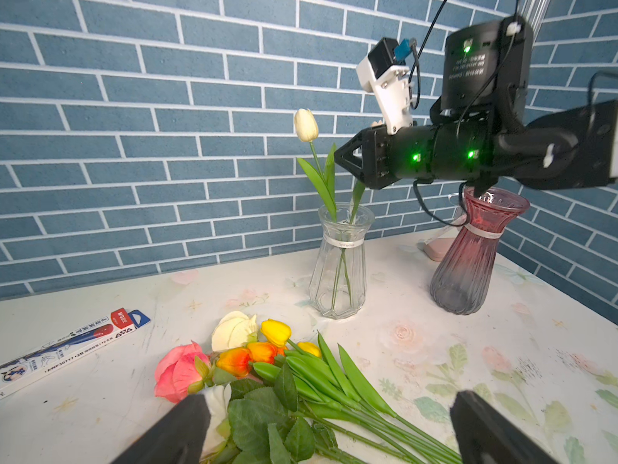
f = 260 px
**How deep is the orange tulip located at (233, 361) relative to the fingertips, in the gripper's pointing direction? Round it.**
Approx. 7 inches.

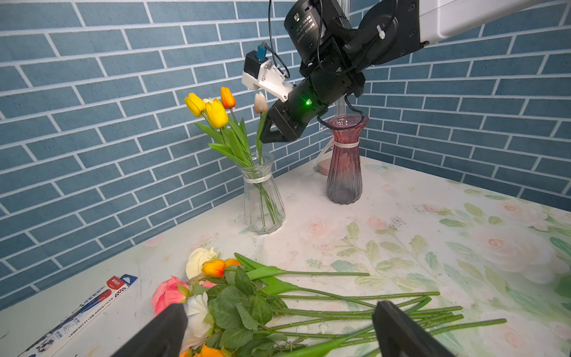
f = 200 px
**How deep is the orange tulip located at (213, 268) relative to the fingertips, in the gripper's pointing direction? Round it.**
Approx. 8 inches.

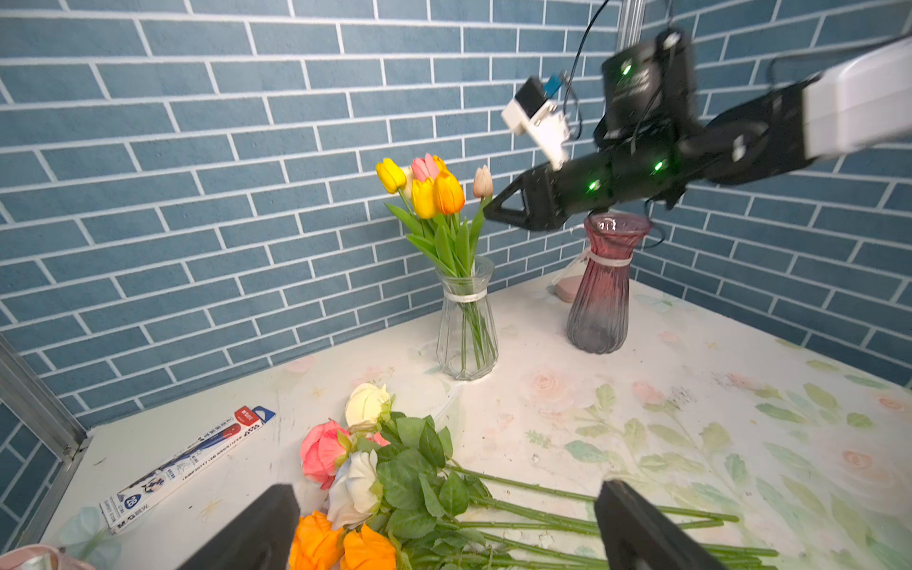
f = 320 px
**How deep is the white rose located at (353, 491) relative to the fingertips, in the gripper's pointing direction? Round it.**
Approx. 6 inches.

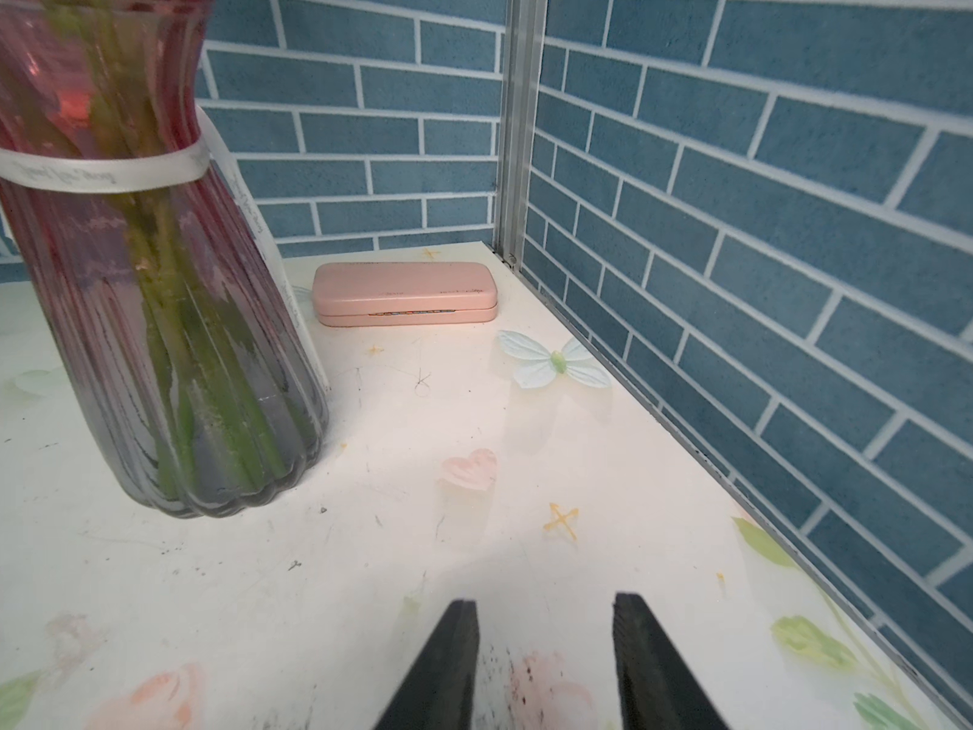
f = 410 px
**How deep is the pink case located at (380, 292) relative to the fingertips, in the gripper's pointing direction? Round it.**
Approx. 12 inches.

